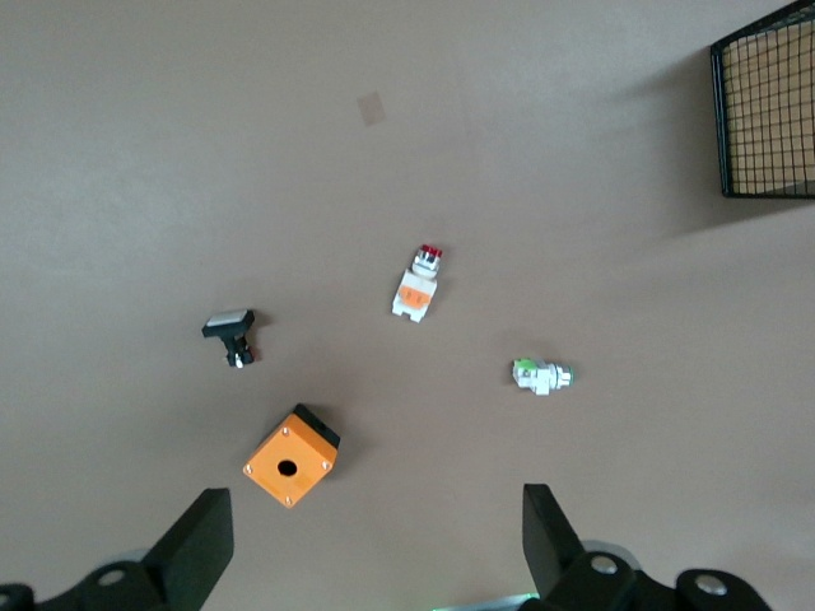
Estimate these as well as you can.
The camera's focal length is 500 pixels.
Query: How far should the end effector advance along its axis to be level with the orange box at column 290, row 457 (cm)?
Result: Approx. 37.1 centimetres.
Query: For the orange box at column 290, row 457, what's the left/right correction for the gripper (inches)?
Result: Left: 4.9 inches.
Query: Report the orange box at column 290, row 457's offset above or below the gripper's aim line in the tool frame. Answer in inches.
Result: Down: 5.2 inches.
